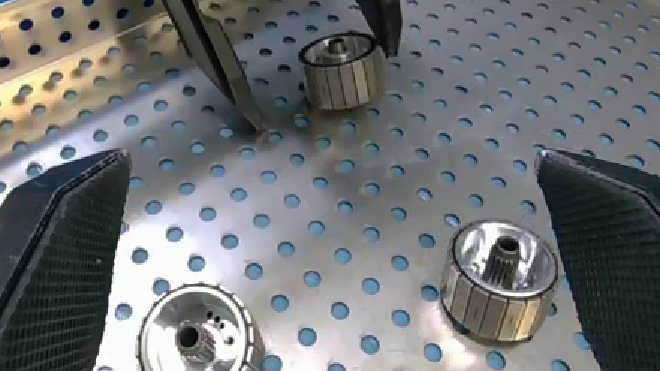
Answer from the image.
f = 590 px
**Determine the physical width of the metal roller at pixel <341, 63>. [m]**
~0.033 metres.

